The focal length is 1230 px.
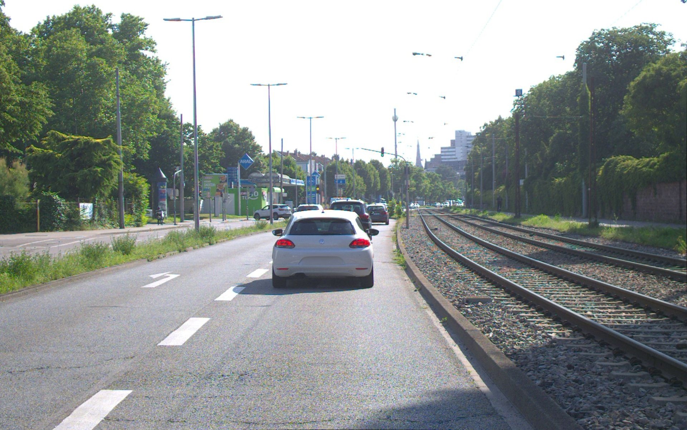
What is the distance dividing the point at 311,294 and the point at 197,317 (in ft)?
14.8

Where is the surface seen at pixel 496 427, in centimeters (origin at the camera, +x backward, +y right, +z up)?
(-851, 108, -149)

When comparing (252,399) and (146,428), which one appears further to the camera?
(252,399)

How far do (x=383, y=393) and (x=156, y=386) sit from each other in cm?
192

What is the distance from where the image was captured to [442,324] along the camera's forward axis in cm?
1586

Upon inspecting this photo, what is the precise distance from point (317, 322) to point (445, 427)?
24.5 ft

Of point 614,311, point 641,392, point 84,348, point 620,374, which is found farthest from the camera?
point 614,311

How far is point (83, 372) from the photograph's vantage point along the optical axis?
11.2 metres

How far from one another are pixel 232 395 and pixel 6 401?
1793mm

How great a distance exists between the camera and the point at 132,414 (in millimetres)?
8857

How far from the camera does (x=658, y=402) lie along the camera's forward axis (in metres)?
8.84

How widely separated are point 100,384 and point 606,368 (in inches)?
171

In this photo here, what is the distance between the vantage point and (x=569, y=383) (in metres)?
9.78

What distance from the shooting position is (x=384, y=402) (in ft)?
31.5

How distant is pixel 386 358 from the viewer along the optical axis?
40.3 feet

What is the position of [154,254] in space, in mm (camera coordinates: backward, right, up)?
(-33595, -5121, -1194)

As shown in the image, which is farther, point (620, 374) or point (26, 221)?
point (26, 221)

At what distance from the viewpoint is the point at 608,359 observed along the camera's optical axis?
11.2 metres

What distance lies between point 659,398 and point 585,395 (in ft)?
1.80

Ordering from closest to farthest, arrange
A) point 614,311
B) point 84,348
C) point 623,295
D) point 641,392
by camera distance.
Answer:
point 641,392 < point 84,348 < point 614,311 < point 623,295

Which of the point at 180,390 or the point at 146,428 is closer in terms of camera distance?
the point at 146,428

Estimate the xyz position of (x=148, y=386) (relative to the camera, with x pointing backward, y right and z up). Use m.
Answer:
(-10.33, -1.63, -1.47)

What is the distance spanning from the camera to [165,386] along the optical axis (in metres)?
10.3
